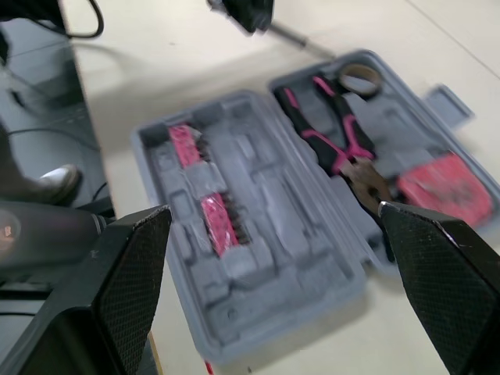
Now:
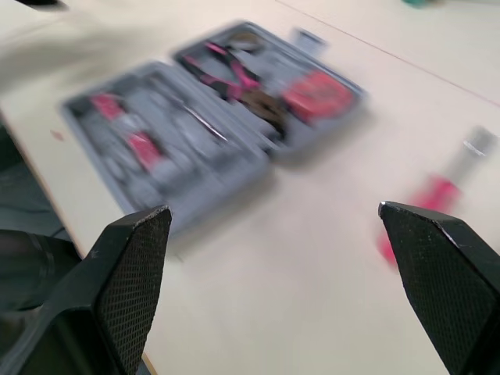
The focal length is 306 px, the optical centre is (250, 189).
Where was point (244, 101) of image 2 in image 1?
[345, 175]
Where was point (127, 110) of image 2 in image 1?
[205, 155]
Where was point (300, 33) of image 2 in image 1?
[437, 89]
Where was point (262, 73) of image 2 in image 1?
[374, 134]
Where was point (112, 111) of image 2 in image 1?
[188, 153]
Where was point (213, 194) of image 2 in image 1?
[290, 310]
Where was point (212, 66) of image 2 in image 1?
[314, 111]
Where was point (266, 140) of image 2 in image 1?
[364, 244]
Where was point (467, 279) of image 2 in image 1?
on the gripper
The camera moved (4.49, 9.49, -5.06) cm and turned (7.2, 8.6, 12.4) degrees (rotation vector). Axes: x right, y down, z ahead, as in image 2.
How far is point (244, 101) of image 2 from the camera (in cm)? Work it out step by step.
Match in image 1: (345, 175)
Lens distortion: small
With the camera's turn undone = (345, 175) rotated by (-7.2, -8.6, -12.4) degrees = (296, 199)
Disparity in y = 199 - 101 = 98 px
Pixels from centre = 199 - 189 = 10 px
Depth = (focal length · move down - pixels from centre · move ahead) / disparity = (306 · 9.49 - 10 · (-5.06)) / 98 = (2903.94 - (-50.6)) / 98 = 2954.54 / 98 = 30.1 cm
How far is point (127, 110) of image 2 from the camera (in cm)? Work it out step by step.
Match in image 1: (205, 155)
Lens distortion: small
With the camera's turn undone = (205, 155) rotated by (-7.2, -8.6, -12.4) degrees = (155, 209)
Disparity in y = 209 - 110 = 99 px
Pixels from centre = 209 - 189 = 20 px
Depth = (focal length · move down - pixels from centre · move ahead) / disparity = (306 · 9.49 - 20 · (-5.06)) / 99 = (2903.94 - (-101.2)) / 99 = 3005.14 / 99 = 30.4 cm
